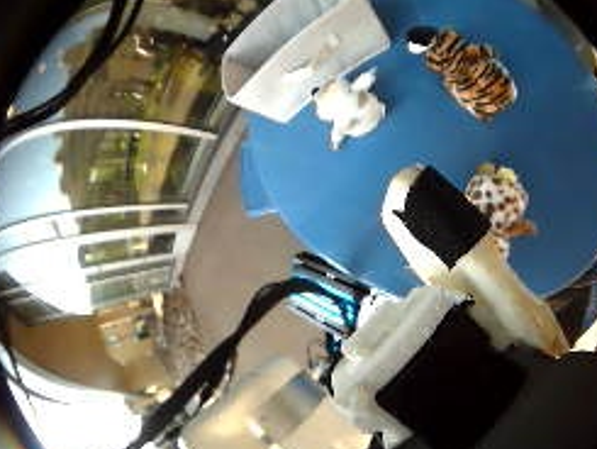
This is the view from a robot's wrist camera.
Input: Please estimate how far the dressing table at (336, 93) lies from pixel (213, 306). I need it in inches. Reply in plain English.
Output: I don't see any dressing table in this image.
Input: Which is further into the scene, the round blue table at (391, 152) or pixel (215, 198)? Reply in plain English.
Output: The more distant is pixel (215, 198).
Input: Given pixel (291, 142) and the small white toy at (349, 115), return the one closer to the camera. Reply in plain English.
Output: Should be the small white toy at (349, 115).
Input: Is pixel (315, 162) farther from the camera than pixel (378, 167)? Return a boolean.
Output: true
